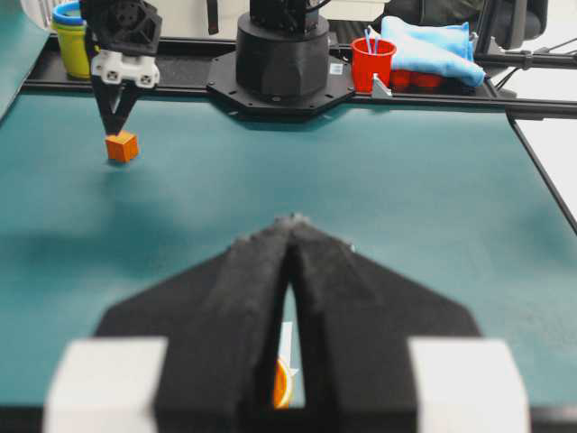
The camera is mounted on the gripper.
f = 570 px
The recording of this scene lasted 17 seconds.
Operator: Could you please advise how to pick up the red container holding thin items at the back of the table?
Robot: Grip its sides gently, keeping it upright.
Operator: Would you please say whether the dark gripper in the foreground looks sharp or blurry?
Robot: Blurry, out of focus
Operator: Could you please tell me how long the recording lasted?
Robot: The recording lasted 17 seconds.
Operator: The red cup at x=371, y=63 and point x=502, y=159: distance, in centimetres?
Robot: About 22.9cm.
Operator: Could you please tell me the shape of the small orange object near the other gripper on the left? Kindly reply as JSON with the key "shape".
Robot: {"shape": "cube"}
